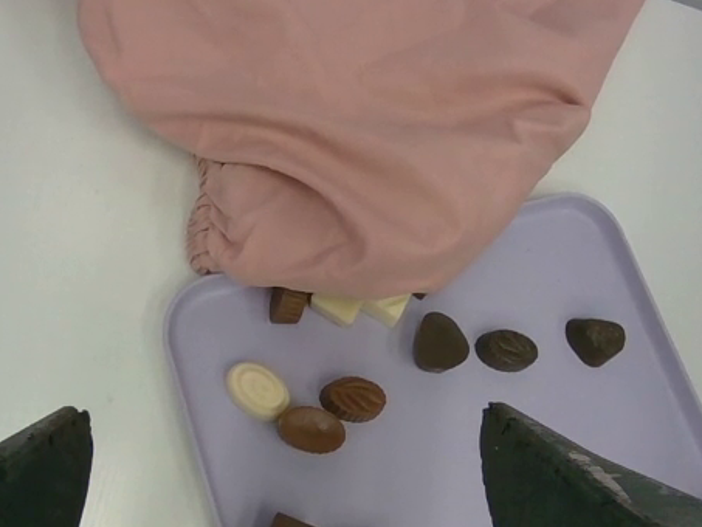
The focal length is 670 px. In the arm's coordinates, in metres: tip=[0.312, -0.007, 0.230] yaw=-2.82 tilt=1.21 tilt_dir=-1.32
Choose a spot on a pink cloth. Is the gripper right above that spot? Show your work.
Pink cloth: pixel (375, 87)
Where the gripper would land: (213, 497)
Gap right in the picture ≈ 0.085 m
Gap up in the picture ≈ 0.234 m
Picture right, in the arm's axes = (cos(yaw), sin(yaw)) = (cos(-2.82), sin(-2.82)) = (-0.949, -0.316)
Picture up, in the arm's axes = (-sin(yaw), cos(yaw)) = (0.316, -0.949)
Move = gap right · picture right + gap up · picture up = 0.085 · (-0.949, -0.316) + 0.234 · (0.316, -0.949) = (-0.007, -0.249) m
New position = tip + move = (0.312, -0.007) + (-0.007, -0.249) = (0.305, -0.256) m
Length of the move = √((-0.007)² + (-0.249)²) = 0.249 m
Lined up (within 0.02 m)? 0.249 ≥ 0.02, so no
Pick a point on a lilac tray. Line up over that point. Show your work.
Lilac tray: pixel (394, 487)
Where the gripper would land: (213, 497)
Gap right in the picture ≈ 0.099 m
Gap up in the picture ≈ 0.007 m
Picture right, in the arm's axes = (cos(yaw), sin(yaw)) = (cos(-2.82), sin(-2.82)) = (-0.949, -0.316)
Picture up, in the arm's axes = (-sin(yaw), cos(yaw)) = (0.316, -0.949)
Move = gap right · picture right + gap up · picture up = 0.099 · (-0.949, -0.316) + 0.007 · (0.316, -0.949) = (-0.092, -0.038) m
New position = tip + move = (0.312, -0.007) + (-0.092, -0.038) = (0.220, -0.045) m
Length of the move = √((-0.092)² + (-0.038)²) = 0.100 m
Lined up before moving (within 0.02 m)? 0.100 ≥ 0.02, so no
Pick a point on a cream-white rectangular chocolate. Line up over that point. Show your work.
Cream-white rectangular chocolate: pixel (338, 309)
Where the gripper would land: (213, 497)
Gap right in the picture ≈ 0.066 m
Gap up in the picture ≈ 0.103 m
Picture right, in the arm's axes = (cos(yaw), sin(yaw)) = (cos(-2.82), sin(-2.82)) = (-0.949, -0.316)
Picture up, in the arm's axes = (-sin(yaw), cos(yaw)) = (0.316, -0.949)
Move = gap right · picture right + gap up · picture up = 0.066 · (-0.949, -0.316) + 0.103 · (0.316, -0.949) = (-0.030, -0.119) m
New position = tip + move = (0.312, -0.007) + (-0.030, -0.119) = (0.282, -0.126) m
Length of the move = √((-0.030)² + (-0.119)²) = 0.123 m
Lined up before moving (within 0.02 m)? 0.123 ≥ 0.02, so no
